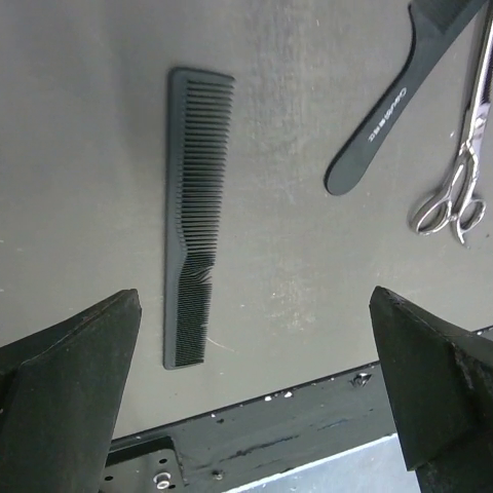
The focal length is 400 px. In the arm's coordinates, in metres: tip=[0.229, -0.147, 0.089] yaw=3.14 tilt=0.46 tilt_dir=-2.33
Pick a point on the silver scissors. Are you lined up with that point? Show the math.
Silver scissors: at (458, 207)
Spot straight below the gripper: (207, 213)
Gap right in the picture: about 0.166 m
Gap up in the picture: about -0.022 m
Picture right, in the arm's axes = (cos(yaw), sin(yaw)) = (cos(3.14), sin(3.14)) = (-1.000, 0.002)
Picture up, in the arm's axes = (-sin(yaw), cos(yaw)) = (-0.002, -1.000)
Move = gap right * picture right + gap up * picture up = 0.166 * (-1.000, 0.002) + (-0.022) * (-0.002, -1.000) = (-0.166, 0.022) m
Goal = tip + move = (0.229, -0.147) + (-0.166, 0.022) = (0.063, -0.125) m
Distance to move = sqrt((-0.166)^2 + 0.022^2) = 0.167 m
Lined up (within 0.02 m)? 0.167 >= 0.02, so no
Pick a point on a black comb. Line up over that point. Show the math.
Black comb: at (198, 92)
Spot straight below the gripper: (207, 213)
Gap right in the picture: about 0.000 m
Gap up in the picture: about 0.061 m
Picture right, in the arm's axes = (cos(yaw), sin(yaw)) = (cos(3.14), sin(3.14)) = (-1.000, 0.002)
Picture up, in the arm's axes = (-sin(yaw), cos(yaw)) = (-0.002, -1.000)
Move = gap right * picture right + gap up * picture up = 0.000 * (-1.000, 0.002) + 0.061 * (-0.002, -1.000) = (0.000, -0.061) m
Goal = tip + move = (0.229, -0.147) + (0.000, -0.061) = (0.229, -0.208) m
Distance to move = sqrt(0.000^2 + (-0.061)^2) = 0.061 m
Lined up to begin with (within 0.02 m)? 0.061 >= 0.02, so no
